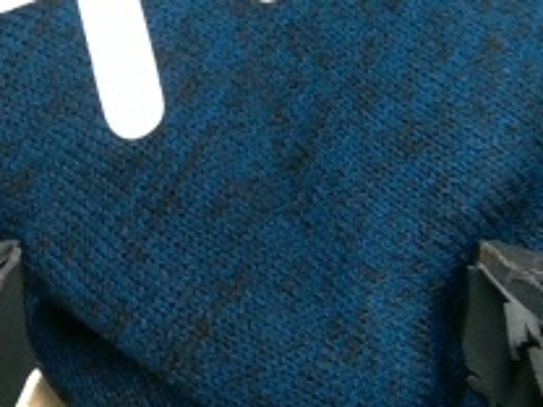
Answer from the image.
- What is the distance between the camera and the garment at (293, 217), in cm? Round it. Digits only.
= 12
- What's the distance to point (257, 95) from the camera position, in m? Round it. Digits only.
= 0.12
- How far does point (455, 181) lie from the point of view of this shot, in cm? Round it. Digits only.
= 10
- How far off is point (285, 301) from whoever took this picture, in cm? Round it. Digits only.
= 10
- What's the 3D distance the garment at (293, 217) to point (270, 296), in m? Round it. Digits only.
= 0.02
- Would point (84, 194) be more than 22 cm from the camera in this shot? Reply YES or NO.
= NO
